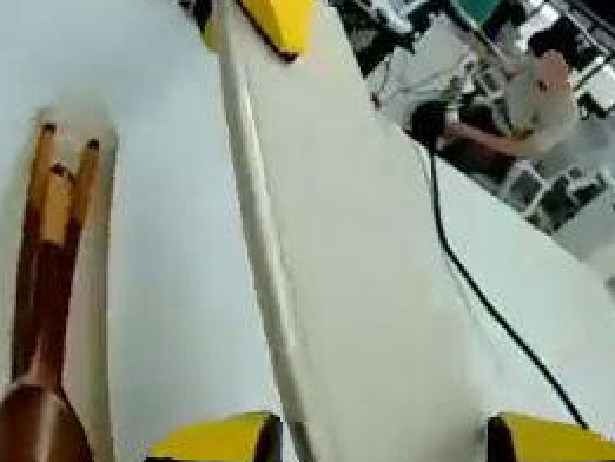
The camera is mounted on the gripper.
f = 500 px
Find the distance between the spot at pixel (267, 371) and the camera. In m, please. Its depth is about 0.263 m.
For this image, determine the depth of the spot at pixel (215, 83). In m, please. Approximately 0.418 m.
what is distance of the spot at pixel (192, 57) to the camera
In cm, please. I'd say 42.0 cm.
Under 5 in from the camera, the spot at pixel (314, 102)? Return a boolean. False
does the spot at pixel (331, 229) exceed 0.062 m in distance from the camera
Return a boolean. True
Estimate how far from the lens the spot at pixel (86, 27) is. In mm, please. It's roughly 341 mm from the lens.
